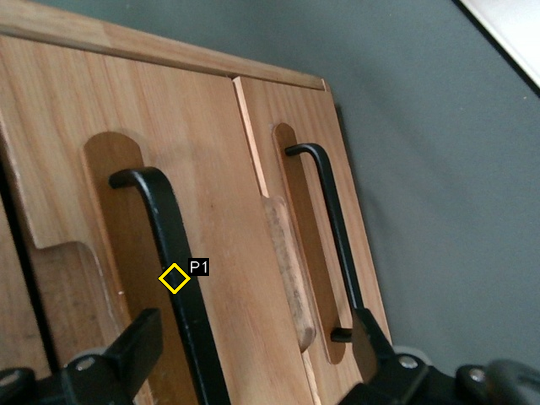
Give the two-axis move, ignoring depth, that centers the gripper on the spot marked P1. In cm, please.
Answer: left by 2.8, then up by 2.8
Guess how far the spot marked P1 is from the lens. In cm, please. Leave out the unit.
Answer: 12.5
